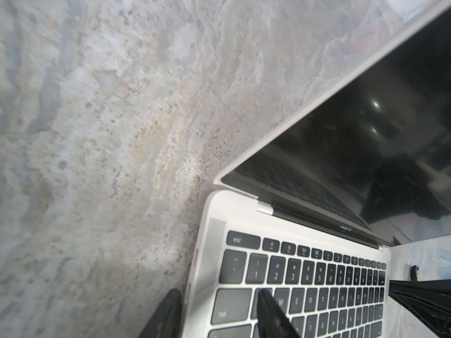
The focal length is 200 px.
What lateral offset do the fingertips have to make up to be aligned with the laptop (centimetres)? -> 5.6 cm right.
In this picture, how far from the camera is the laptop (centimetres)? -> 14.2 cm.
